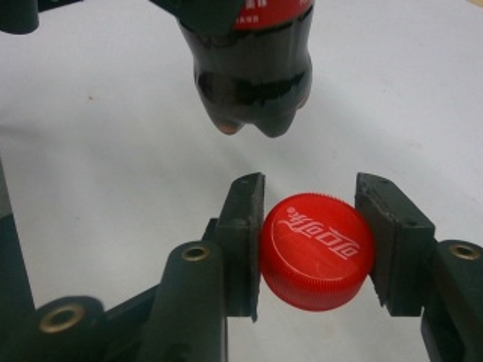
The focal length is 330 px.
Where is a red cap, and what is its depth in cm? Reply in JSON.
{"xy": [316, 251], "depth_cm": 8.1}
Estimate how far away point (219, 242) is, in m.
0.07
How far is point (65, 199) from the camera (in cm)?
23.9
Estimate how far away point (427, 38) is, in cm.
33.8
